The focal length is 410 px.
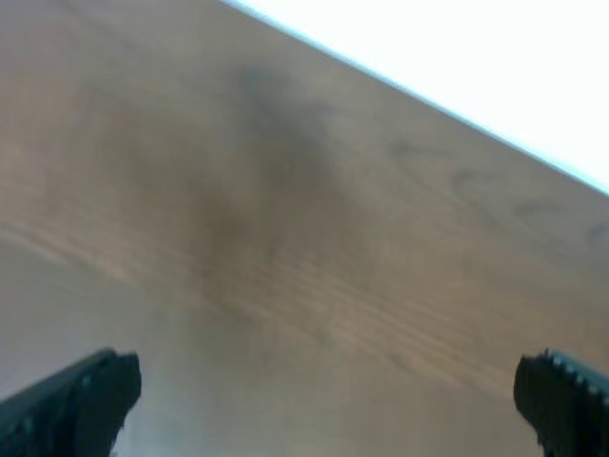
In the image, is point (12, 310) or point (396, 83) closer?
point (12, 310)

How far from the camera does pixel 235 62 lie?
18.58 inches

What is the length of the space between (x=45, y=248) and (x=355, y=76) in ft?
1.281

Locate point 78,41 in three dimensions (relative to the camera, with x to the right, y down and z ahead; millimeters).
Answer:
(-223, -185, 419)

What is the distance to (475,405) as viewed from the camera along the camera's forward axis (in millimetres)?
426

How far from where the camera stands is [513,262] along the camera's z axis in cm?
50.9

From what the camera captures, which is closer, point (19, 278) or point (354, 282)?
point (19, 278)

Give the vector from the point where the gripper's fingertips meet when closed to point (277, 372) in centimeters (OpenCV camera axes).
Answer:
(-2.9, 9.6, 28.0)

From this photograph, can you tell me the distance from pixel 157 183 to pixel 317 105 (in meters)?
0.206

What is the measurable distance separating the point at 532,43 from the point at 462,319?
1.044 feet

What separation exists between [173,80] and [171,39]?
5.3 cm

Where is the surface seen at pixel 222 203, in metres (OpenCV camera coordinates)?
(-0.080, -0.024, 0.412)

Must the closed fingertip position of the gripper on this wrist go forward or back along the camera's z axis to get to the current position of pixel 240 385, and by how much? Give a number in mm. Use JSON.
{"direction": "forward", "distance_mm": 267}

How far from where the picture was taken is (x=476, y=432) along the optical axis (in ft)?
1.368

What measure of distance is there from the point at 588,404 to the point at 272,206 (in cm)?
37.0

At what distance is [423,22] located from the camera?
1.492 ft

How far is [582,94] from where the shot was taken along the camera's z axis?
47.8 cm

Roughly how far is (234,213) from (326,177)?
0.114 metres

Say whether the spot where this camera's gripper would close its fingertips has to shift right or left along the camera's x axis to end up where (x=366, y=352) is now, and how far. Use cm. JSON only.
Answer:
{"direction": "right", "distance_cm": 5.7}

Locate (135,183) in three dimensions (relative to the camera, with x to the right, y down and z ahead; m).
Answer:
(-0.156, -0.042, 0.391)

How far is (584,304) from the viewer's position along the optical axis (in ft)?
1.725

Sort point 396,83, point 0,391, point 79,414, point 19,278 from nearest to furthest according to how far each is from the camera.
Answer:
point 79,414 → point 0,391 → point 19,278 → point 396,83

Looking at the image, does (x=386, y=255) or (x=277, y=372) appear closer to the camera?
(x=277, y=372)

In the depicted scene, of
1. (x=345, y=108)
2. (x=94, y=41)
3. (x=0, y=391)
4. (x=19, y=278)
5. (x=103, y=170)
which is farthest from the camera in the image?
(x=345, y=108)

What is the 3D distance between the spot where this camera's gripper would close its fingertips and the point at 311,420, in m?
0.309

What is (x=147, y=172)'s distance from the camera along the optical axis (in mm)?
398

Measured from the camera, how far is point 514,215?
53.7 centimetres
